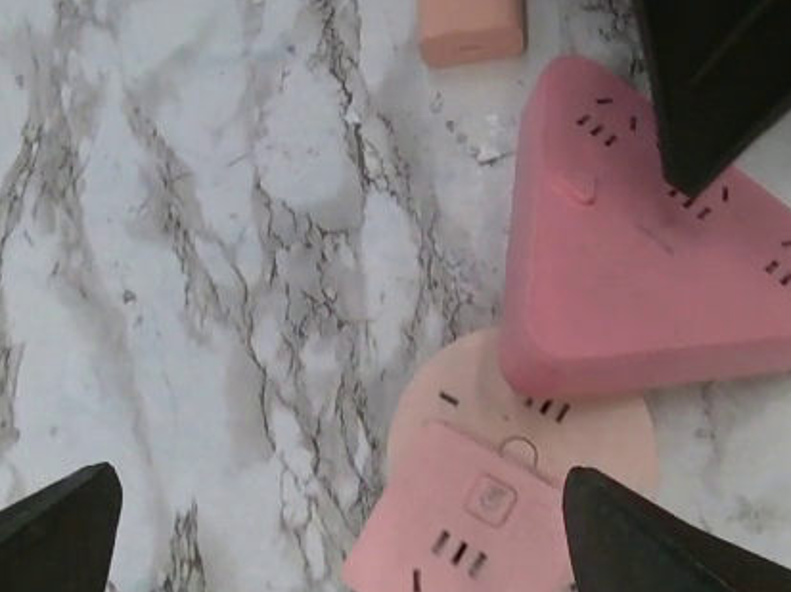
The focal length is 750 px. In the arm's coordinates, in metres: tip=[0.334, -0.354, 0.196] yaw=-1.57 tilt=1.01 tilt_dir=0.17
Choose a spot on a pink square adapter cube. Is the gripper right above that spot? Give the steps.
Pink square adapter cube: at (474, 543)
Where the gripper would land: (424, 481)
Error right in the picture ≈ 0.015 m
Error up in the picture ≈ -0.018 m
Picture right, in the arm's axes = (cos(yaw), sin(yaw)) = (cos(-1.57), sin(-1.57)) = (0.001, -1.000)
Picture up, in the arm's axes = (-sin(yaw), cos(yaw)) = (1.000, 0.001)
Move = error right × picture right + error up × picture up = 0.015 × (0.001, -1.000) + (-0.018) × (1.000, 0.001) = (-0.018, -0.015) m
Target = tip + move = (0.334, -0.354) + (-0.018, -0.015) = (0.316, -0.369) m
Length of the move = √((-0.018)² + (-0.015)²) = 0.023 m
Lined up (within 0.02 m)? 0.023 ≥ 0.02, so no
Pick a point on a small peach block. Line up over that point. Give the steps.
Small peach block: at (468, 0)
Where the gripper would land: (424, 481)
Error right in the picture ≈ 0.009 m
Error up in the picture ≈ 0.189 m
Picture right, in the arm's axes = (cos(yaw), sin(yaw)) = (cos(-1.57), sin(-1.57)) = (0.001, -1.000)
Picture up, in the arm's axes = (-sin(yaw), cos(yaw)) = (1.000, 0.001)
Move = error right × picture right + error up × picture up = 0.009 × (0.001, -1.000) + 0.189 × (1.000, 0.001) = (0.189, -0.009) m
Target = tip + move = (0.334, -0.354) + (0.189, -0.009) = (0.523, -0.363) m
Length of the move = √(0.189² + (-0.009)²) = 0.189 m
Lined up before moving (within 0.02 m)? 0.189 ≥ 0.02, so no
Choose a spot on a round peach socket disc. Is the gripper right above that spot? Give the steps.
Round peach socket disc: at (617, 441)
Where the gripper would land: (424, 481)
Error right in the picture ≈ 0.060 m
Error up in the picture ≈ 0.014 m
Picture right, in the arm's axes = (cos(yaw), sin(yaw)) = (cos(-1.57), sin(-1.57)) = (0.001, -1.000)
Picture up, in the arm's axes = (-sin(yaw), cos(yaw)) = (1.000, 0.001)
Move = error right × picture right + error up × picture up = 0.060 × (0.001, -1.000) + 0.014 × (1.000, 0.001) = (0.014, -0.060) m
Target = tip + move = (0.334, -0.354) + (0.014, -0.060) = (0.348, -0.414) m
Length of the move = √(0.014² + (-0.060)²) = 0.062 m
Lined up (within 0.02 m)? 0.062 ≥ 0.02, so no
